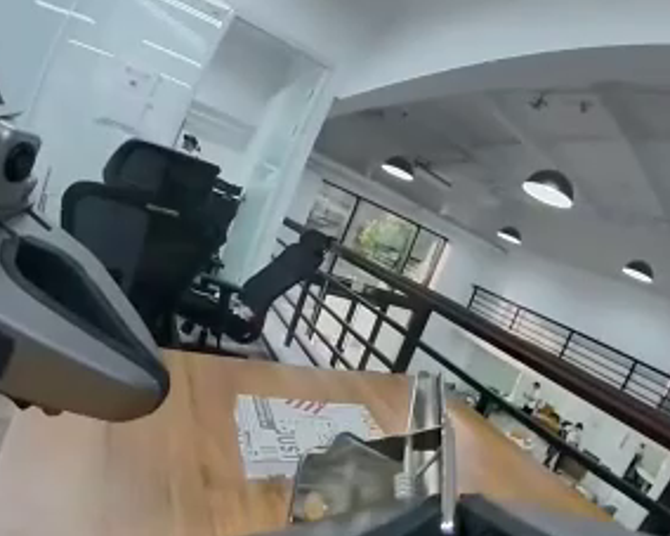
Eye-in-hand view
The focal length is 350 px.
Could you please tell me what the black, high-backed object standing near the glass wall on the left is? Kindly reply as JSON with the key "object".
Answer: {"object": "office chair"}
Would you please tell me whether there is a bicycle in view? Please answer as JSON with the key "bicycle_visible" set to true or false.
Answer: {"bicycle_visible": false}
Where along the depth axis is the spot at 428,449, counting from the camera?
Answer: 0.11 meters
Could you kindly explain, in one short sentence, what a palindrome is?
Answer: A palindrome is a word or phrase that reads the same forwards and backwards, such as "level".
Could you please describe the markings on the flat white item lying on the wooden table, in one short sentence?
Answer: It has dark printed lines and lettering, with some red stripes near its top edge.
Using depth, how far is the spot at 428,449 from the point at 248,62?
Answer: 3.77 meters
The point at 317,242 is how far from the camera?
Answer: 2.24 meters
